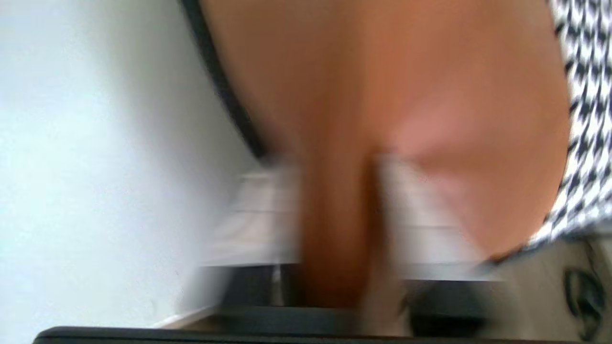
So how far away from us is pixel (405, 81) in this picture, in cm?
Around 15.8 centimetres.
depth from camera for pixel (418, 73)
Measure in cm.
Around 16.4 centimetres.
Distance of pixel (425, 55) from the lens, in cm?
Around 16.5 centimetres.
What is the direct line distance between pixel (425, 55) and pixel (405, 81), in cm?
Around 2.3 centimetres.
